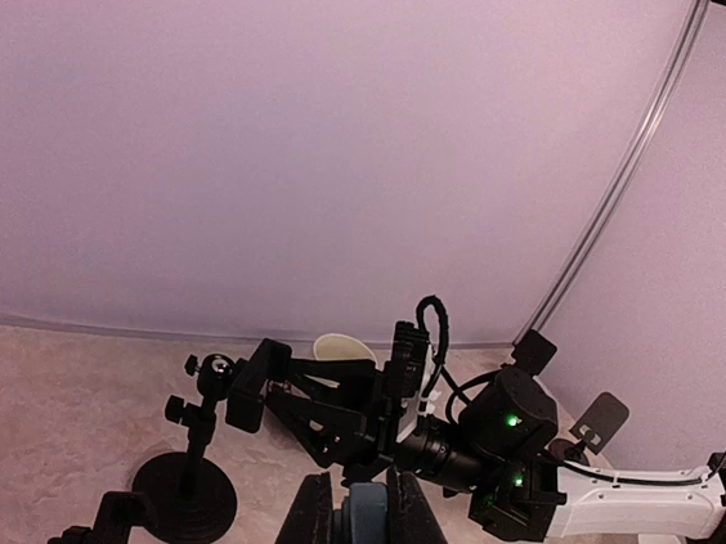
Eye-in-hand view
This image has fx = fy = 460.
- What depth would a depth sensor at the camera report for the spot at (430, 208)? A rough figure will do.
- about 0.71 meters
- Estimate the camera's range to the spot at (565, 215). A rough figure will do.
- about 0.87 meters
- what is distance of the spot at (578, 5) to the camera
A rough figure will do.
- about 0.60 meters
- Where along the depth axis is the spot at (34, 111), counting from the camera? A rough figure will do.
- about 0.40 meters
